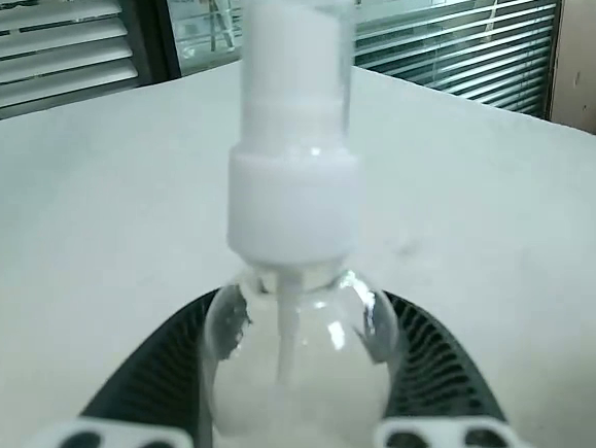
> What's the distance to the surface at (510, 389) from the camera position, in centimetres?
roughly 18.9 centimeters
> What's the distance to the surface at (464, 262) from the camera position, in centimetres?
roughly 25.5 centimeters
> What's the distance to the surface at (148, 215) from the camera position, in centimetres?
roughly 30.6 centimeters
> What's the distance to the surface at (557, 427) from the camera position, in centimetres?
roughly 17.4 centimeters
